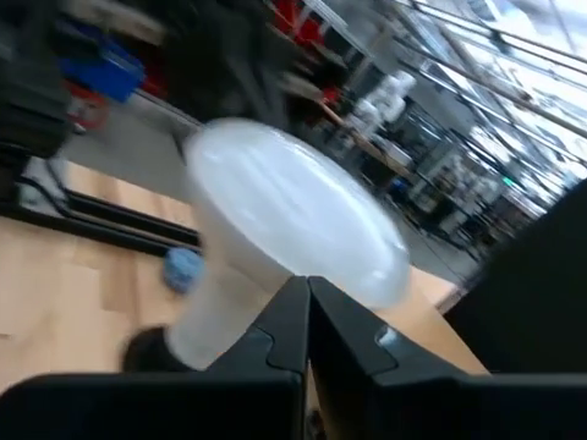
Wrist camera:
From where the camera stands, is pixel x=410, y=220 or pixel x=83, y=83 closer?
pixel x=83, y=83
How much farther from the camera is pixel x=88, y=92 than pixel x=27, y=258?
about 1.89 m
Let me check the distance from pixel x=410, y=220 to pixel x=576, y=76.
about 2.35 m
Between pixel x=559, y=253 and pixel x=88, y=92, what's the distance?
about 2.46 m
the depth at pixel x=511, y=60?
about 4.95 m
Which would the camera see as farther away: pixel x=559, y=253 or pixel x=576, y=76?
pixel x=576, y=76
